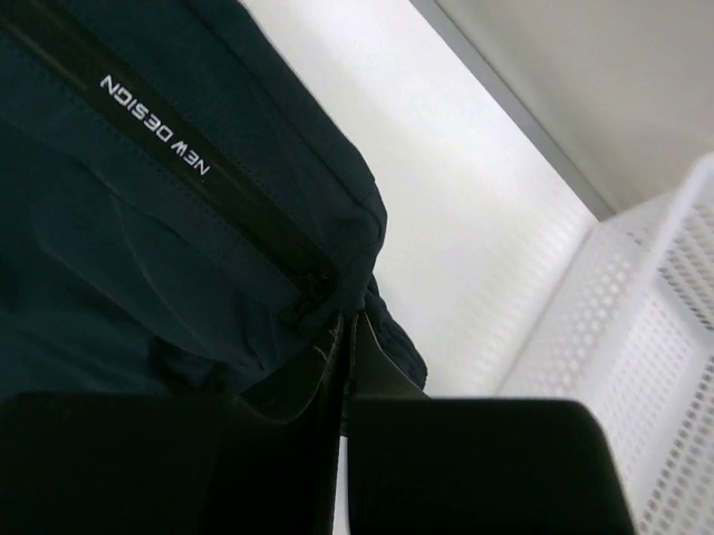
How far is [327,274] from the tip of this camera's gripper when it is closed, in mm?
33

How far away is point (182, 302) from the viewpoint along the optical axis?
0.185m

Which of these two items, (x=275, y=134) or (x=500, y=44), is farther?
(x=500, y=44)

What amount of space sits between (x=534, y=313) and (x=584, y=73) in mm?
196

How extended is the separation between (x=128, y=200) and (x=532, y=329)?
1.046 ft

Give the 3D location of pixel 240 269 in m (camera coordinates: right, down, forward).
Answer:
(-0.051, 0.002, 0.175)

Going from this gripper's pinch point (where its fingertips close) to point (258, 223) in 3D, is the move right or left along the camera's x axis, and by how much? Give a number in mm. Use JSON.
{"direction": "left", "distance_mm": 36}

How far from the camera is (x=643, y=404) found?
1.381 ft

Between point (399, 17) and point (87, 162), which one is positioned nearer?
point (87, 162)

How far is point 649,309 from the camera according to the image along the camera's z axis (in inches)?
16.65

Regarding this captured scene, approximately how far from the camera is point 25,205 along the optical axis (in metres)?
0.179

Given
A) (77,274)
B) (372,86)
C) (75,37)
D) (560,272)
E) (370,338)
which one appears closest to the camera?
(370,338)

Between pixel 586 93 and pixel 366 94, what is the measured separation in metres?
0.180

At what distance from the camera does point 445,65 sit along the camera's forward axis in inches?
13.54

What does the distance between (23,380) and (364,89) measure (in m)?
0.263

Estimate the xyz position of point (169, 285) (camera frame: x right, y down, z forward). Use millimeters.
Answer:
(-83, 9, 183)

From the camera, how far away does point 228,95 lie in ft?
0.550

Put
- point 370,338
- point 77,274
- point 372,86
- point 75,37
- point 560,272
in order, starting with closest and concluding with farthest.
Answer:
point 370,338
point 75,37
point 77,274
point 372,86
point 560,272

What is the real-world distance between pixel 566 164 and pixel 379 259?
0.214 metres

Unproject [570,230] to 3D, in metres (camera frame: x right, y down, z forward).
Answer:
(0.185, -0.031, 0.396)

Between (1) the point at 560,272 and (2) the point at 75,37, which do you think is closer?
(2) the point at 75,37

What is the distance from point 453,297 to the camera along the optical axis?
0.344 meters

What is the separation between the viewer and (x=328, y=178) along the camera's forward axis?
0.179 metres

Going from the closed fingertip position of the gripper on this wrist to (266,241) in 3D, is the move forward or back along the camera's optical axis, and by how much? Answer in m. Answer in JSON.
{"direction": "forward", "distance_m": 0.023}

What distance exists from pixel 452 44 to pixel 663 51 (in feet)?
0.479

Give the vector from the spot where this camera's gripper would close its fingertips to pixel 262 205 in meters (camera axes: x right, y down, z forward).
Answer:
(-0.034, -0.042, 0.019)

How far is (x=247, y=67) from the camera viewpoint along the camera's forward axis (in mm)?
172
